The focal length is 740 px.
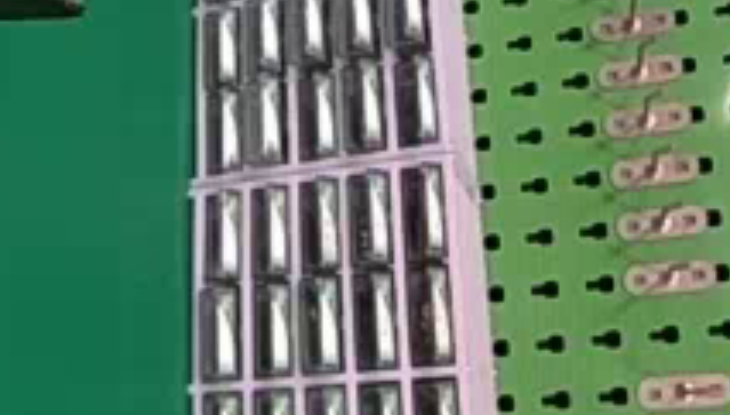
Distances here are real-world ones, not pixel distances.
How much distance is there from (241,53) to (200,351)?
251 mm

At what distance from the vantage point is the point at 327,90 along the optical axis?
61.0 cm

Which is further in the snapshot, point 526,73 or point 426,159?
point 526,73

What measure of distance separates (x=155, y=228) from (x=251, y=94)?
13.6 cm

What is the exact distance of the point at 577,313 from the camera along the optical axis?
2.161ft

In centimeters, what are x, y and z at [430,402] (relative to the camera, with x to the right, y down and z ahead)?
(4.8, 14.1, 52.9)

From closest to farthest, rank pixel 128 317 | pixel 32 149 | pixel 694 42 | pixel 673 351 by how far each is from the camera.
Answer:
1. pixel 32 149
2. pixel 128 317
3. pixel 673 351
4. pixel 694 42

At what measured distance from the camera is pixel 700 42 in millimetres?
684

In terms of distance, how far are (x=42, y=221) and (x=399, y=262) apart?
24.6 cm

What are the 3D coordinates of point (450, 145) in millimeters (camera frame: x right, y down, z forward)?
(68, -48, 583)

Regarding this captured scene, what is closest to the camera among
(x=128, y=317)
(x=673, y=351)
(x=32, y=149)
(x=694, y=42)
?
(x=32, y=149)

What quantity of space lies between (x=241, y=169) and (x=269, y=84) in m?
0.074

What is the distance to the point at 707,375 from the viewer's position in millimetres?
614

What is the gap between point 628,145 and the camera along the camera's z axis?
0.680m

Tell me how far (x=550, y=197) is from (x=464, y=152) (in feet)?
0.326

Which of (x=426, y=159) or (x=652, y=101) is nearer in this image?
(x=426, y=159)

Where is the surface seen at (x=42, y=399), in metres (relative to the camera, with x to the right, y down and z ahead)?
(-0.197, 0.119, 0.464)

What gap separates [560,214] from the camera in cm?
68.5

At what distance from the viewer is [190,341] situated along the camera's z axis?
0.600 m

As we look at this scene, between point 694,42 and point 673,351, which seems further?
point 694,42

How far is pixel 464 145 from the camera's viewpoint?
66.9cm

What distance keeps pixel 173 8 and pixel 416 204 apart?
27.9 centimetres

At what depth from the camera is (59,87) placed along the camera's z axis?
0.517m
